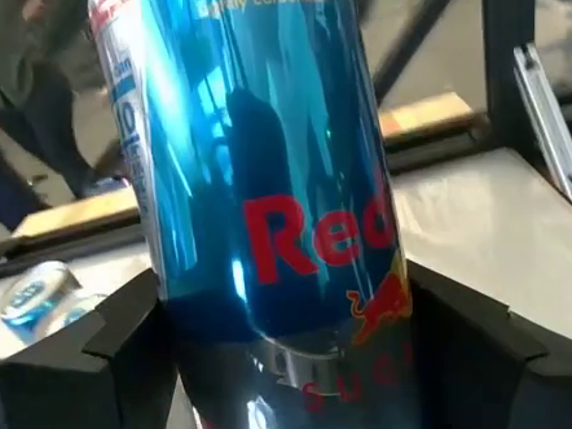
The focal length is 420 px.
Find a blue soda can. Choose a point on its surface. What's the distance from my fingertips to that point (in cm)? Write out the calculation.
Where the fingertips would meet: pixel (296, 278), depth ≈ 11.0 cm
Blue soda can: pixel (233, 60), depth ≈ 6.9 cm
Forward = object depth - fingertip depth = 6.9 - 11.0 = -4.1 cm
Right of the fingertips ≈ -1.4 cm
Down from the fingertips ≈ -4.3 cm
Distance = √(forward² + right² + down²) = √((-4.1)² + (-1.4)² + (-4.3)²) = 6.1 cm
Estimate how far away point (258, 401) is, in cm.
7.1
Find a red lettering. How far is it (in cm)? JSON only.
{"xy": [337, 228], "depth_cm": 7.1}
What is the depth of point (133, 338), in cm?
6.6
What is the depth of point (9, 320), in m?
0.276
